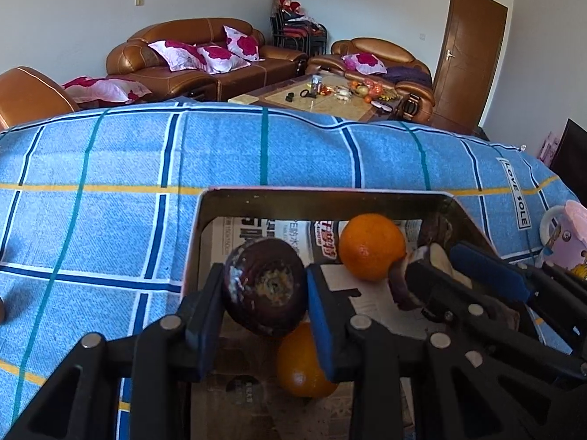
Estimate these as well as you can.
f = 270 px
### is the dark purple round fruit thinner than 5 centimetres across
a. No b. Yes
b. Yes

### depth of the blue checked cloth
a. 28.1 centimetres b. 19.0 centimetres
b. 19.0 centimetres

### What's the 3D distance the dark purple round fruit at x=264, y=286 to the blue checked cloth at x=90, y=197?
a. 25.1 centimetres b. 17.4 centimetres c. 12.0 centimetres
b. 17.4 centimetres

